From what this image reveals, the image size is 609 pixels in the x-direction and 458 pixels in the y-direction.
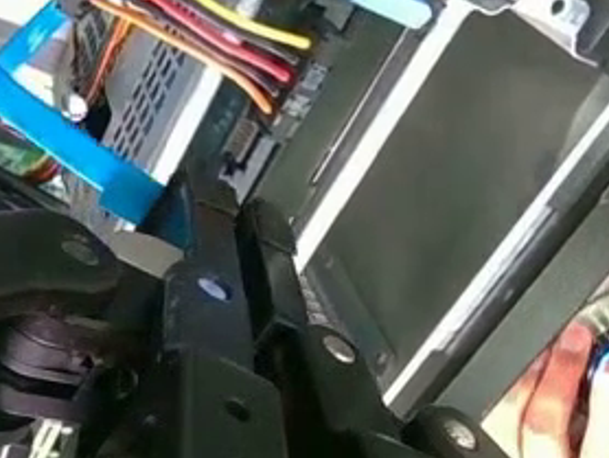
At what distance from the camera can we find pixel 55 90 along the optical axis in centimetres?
29.7

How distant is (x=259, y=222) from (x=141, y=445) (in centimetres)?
7.0

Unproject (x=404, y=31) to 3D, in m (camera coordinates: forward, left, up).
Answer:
(0.190, -0.020, 0.041)

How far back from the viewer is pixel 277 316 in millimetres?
128

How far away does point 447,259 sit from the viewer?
256mm

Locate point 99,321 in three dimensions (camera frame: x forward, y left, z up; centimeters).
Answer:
(10.7, 2.6, -1.2)

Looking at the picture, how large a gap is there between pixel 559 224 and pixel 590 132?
0.02m

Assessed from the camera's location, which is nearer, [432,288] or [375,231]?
[432,288]

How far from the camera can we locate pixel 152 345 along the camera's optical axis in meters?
0.11

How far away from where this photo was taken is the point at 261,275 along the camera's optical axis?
140 mm

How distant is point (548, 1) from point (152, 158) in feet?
0.30

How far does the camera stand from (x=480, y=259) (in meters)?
0.22

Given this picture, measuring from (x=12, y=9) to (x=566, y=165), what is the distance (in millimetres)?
206

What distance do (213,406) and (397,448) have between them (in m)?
0.02

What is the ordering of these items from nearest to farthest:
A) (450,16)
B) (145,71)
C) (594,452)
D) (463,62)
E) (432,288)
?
(450,16)
(145,71)
(432,288)
(463,62)
(594,452)

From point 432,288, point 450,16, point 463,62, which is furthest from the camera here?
point 463,62

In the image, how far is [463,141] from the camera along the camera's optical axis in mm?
266

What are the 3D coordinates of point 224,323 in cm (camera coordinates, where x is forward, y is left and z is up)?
(11.1, 1.0, -1.2)

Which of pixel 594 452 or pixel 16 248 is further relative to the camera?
pixel 594 452

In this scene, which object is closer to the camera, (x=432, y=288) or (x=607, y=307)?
(x=432, y=288)

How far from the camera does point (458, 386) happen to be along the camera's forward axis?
8.89 inches

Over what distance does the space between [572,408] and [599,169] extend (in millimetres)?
300

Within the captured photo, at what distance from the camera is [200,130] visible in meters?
0.20
